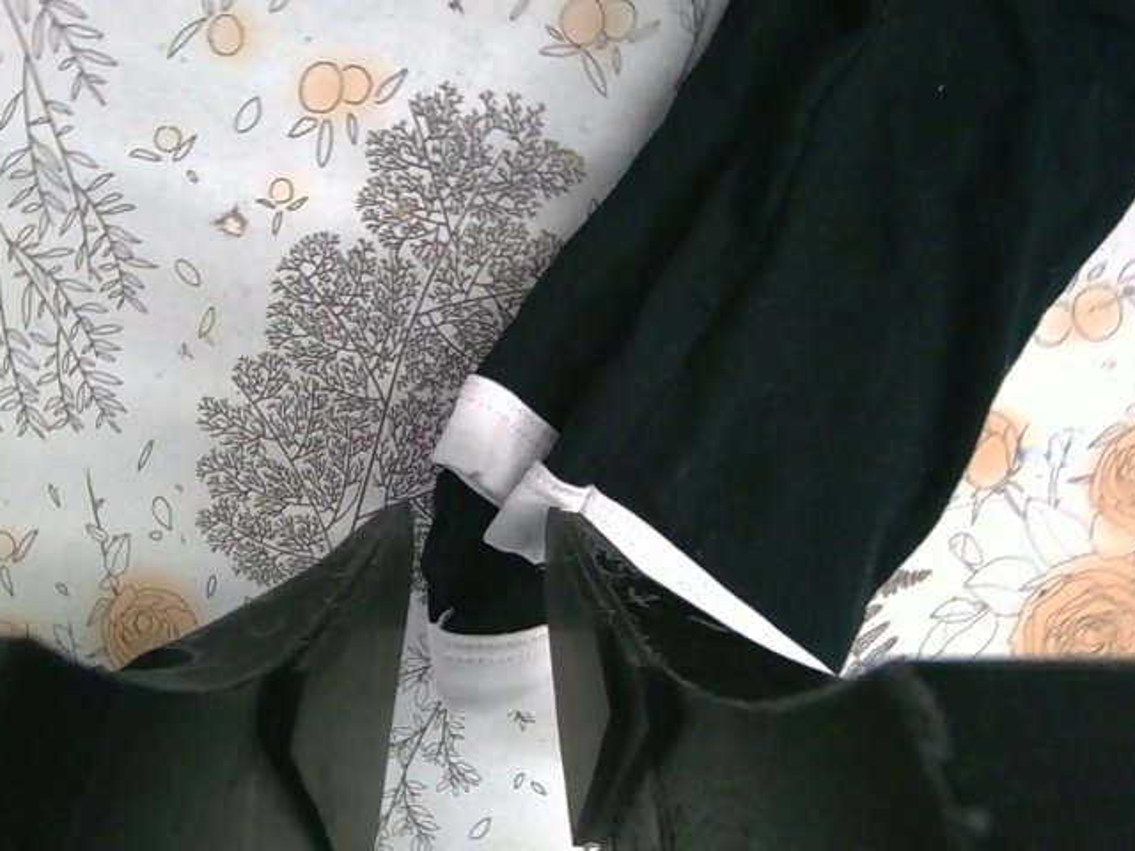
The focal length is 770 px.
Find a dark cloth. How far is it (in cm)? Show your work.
Position in the image: (763, 341)
Opposite edges: (677, 99), (1028, 334)
Span in pixels = √((1028 − 677)² + (334 − 99)²) = 422 px
Real span ≈ 8.8 cm
Distance from the camera = focal length × real span ÷ span in pixels = 770 × 8.8 ÷ 422 = 16.1 cm
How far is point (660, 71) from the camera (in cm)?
16.8
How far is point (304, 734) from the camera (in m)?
0.073
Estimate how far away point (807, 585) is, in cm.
16.2
